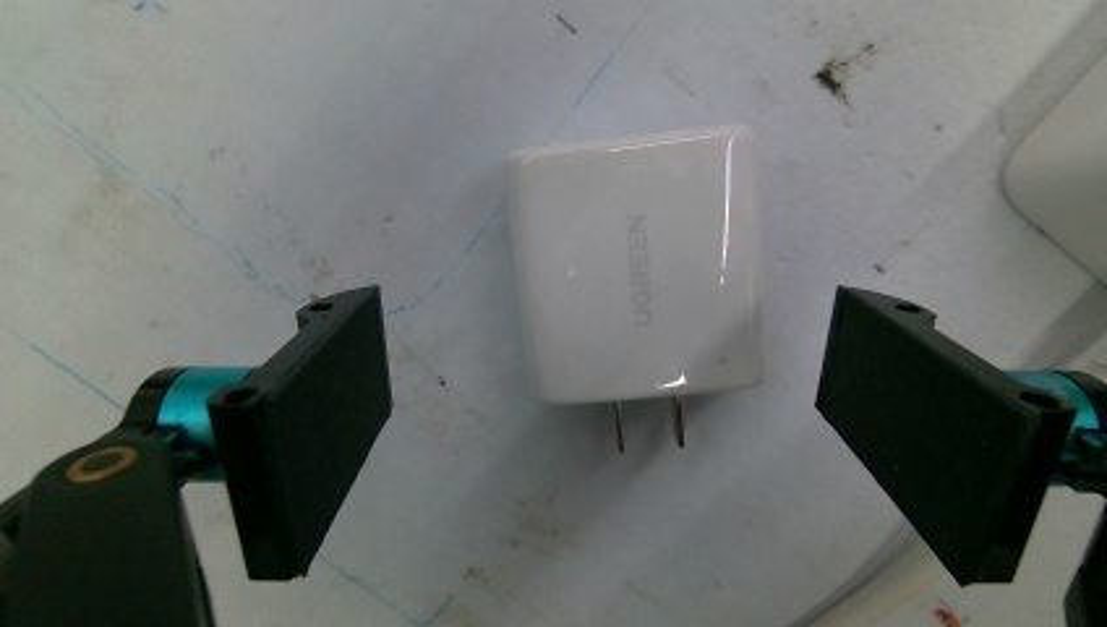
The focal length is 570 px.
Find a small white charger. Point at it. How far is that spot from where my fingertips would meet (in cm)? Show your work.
Where the fingertips would meet: pixel (602, 351), depth ≈ 11.4 cm
Small white charger: pixel (633, 210), depth ≈ 10.3 cm
Ahead = object depth − fingertip depth = 10.3 − 11.4 = -1.1 cm
Right of the fingertips ≈ 0.5 cm
Down from the fingertips ≈ -2.6 cm
Distance = √(ahead² + right² + down²) = √((-1.1)² + 0.5² + (-2.6)²) = 2.9 cm
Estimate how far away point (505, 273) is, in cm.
13.3
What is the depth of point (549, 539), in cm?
14.4
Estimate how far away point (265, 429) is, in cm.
6.8
